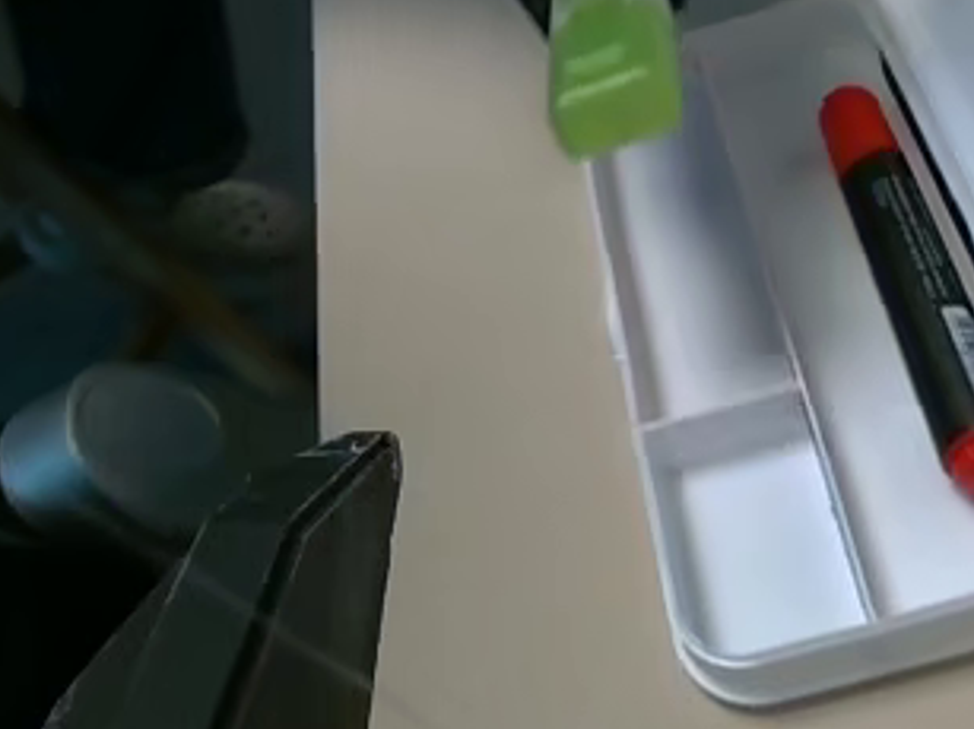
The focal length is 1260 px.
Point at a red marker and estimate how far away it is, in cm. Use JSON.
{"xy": [921, 296], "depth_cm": 27.2}
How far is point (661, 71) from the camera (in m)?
0.242
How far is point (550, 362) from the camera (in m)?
0.320
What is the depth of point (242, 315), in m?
1.130
